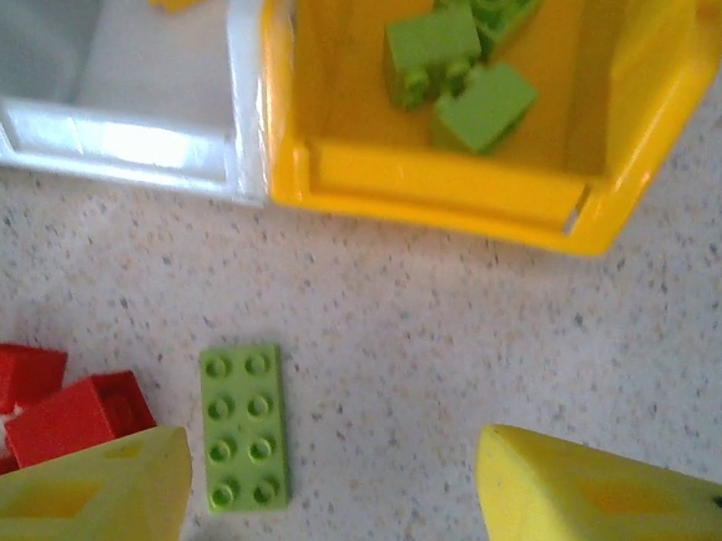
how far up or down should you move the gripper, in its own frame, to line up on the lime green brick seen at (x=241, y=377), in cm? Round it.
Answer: It's 5 centimeters down in the gripper's frame.
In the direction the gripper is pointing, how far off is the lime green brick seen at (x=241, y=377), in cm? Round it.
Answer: 9 centimeters along the approach axis.
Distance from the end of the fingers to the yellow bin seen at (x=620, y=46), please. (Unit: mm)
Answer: About 163 millimeters.
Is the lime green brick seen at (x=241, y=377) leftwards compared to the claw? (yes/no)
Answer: Yes
